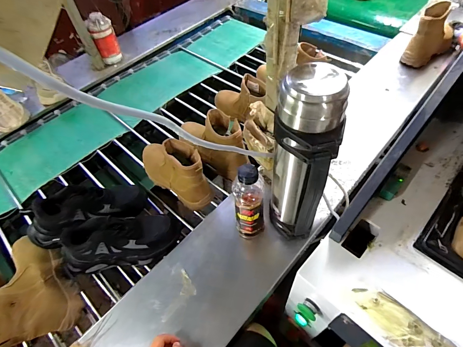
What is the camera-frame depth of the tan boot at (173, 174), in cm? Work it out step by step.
Edges: (169, 138), (195, 210)
True span across the view ≈ 21.1 cm
Span in the image = √((195 - 169)² + (210 - 138)²) = 77 px
Focal length ≈ 280 px
Distance from the camera = focal length × true span / span in the image = 280 × 21.1 / 77 = 76.7 cm
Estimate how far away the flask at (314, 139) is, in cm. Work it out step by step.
Edges: (318, 62), (294, 237)
True span across the view ≈ 34.3 cm
Span in the image = √((318 - 294)² + (237 - 62)²) = 177 px
Distance from the camera = focal length × true span / span in the image = 280 × 34.3 / 177 = 54.3 cm
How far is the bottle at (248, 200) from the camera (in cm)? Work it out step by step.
Edges: (248, 163), (248, 237)
True span across the view ≈ 16.2 cm
Span in the image = 237 - 163 = 74 px
Distance from the camera = focal length × true span / span in the image = 280 × 16.2 / 74 = 61.3 cm
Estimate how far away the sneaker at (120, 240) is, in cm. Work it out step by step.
Edges: (61, 250), (180, 232)
True span across the view ≈ 28.9 cm
Span in the image = √((180 - 61)² + (250 - 232)²) = 120 px
Distance from the camera = focal length × true span / span in the image = 280 × 28.9 / 120 = 67.4 cm
